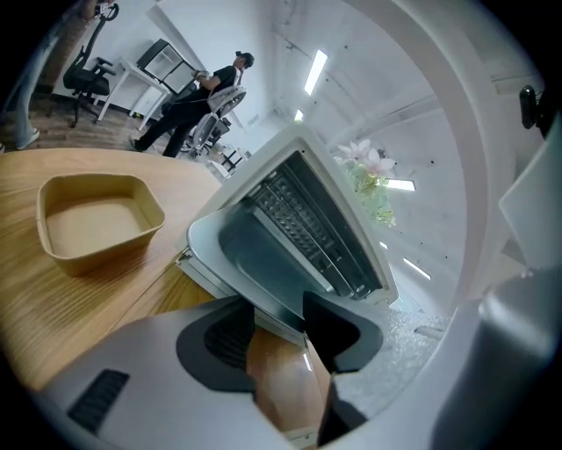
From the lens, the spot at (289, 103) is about 3.53 m away.
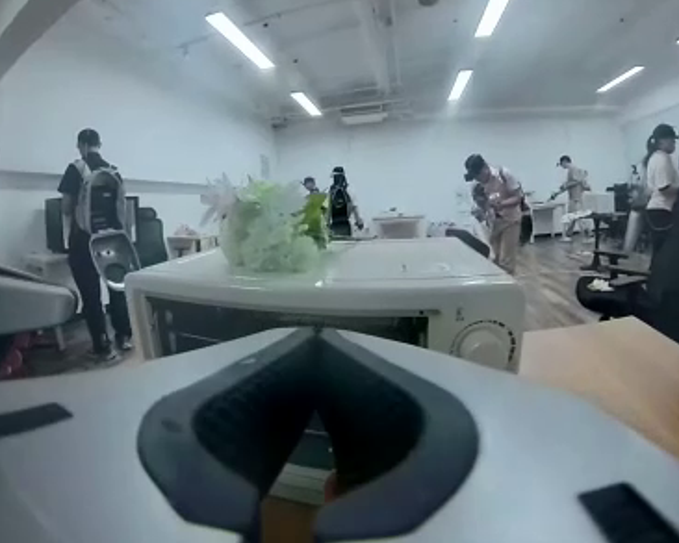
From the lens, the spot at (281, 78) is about 3.73 m away.
